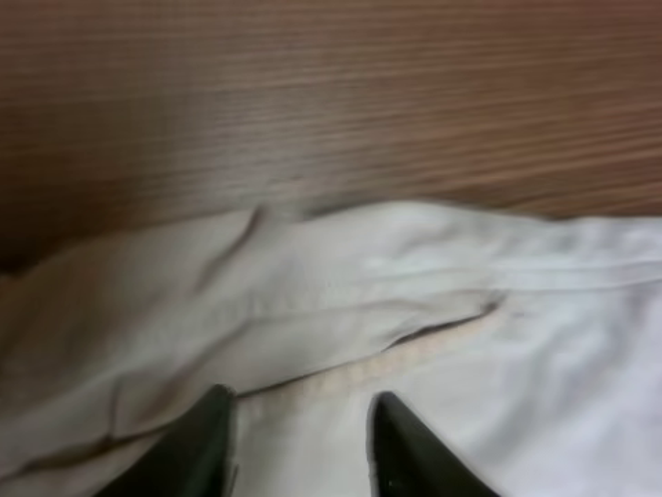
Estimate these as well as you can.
how far away is the cream cloth at [552, 318] from the camera in this shot
Answer in cm. Answer in a sentence. The estimated depth of the cream cloth at [552, 318] from the camera is 19.8 cm.
What's the range from the camera to the spot at [517, 439]? Answer in cm. Answer in a sentence. The distance between the camera and the spot at [517, 439] comes out to 19.4 cm.
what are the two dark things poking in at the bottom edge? They look like the gripper's two black fingers.
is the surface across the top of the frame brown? Yes, it's brown.
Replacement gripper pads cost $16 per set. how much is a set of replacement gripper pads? A set costs $16.
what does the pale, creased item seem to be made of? It seems to be made of fabric.
Is the spot at [26, 224] set back farther from the camera than the spot at [374, 112]? no
